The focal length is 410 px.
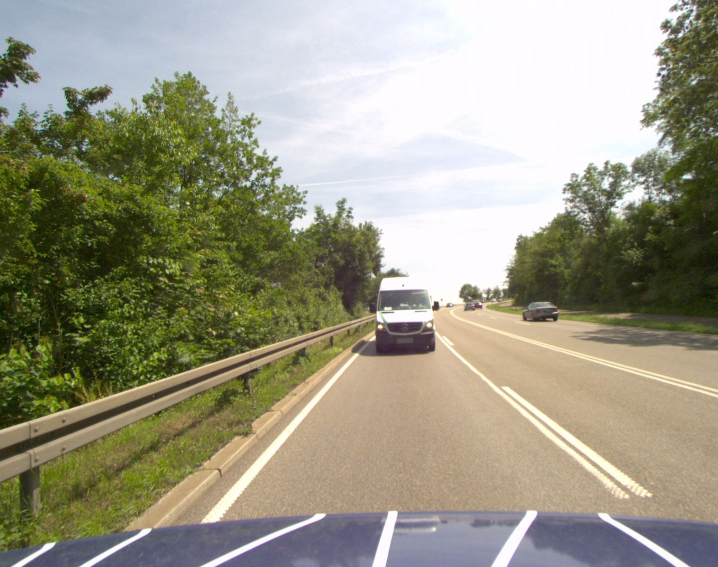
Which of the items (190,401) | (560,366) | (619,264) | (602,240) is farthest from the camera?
(602,240)

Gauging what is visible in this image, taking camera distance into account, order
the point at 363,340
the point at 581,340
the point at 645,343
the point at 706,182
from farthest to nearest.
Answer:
the point at 706,182 → the point at 363,340 → the point at 581,340 → the point at 645,343

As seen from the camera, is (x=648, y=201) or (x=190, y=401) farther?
(x=648, y=201)

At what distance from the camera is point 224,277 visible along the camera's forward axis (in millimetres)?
11903

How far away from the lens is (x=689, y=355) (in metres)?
10.6

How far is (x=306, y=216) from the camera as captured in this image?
1757cm

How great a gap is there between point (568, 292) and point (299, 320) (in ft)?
152

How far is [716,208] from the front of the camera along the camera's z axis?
26.2 m

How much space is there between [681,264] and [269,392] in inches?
1299

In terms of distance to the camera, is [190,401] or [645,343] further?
[645,343]

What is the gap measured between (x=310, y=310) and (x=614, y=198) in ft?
123

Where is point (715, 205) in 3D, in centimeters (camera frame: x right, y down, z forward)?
(2895, -631, 3130)

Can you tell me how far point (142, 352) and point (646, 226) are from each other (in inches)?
1816

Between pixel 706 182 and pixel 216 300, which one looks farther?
pixel 706 182

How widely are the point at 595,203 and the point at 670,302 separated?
1544cm

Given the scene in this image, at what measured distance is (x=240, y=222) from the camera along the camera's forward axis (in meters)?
15.1

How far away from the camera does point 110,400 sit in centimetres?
622

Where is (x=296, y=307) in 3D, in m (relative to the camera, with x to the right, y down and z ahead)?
(-2.62, 1.09, 18.19)

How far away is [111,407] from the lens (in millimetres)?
6255

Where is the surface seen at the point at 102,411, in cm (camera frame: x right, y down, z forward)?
(-363, 183, 611)

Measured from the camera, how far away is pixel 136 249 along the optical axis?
7865 mm

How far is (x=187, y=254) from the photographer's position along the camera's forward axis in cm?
1090

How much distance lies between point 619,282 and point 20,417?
44746mm
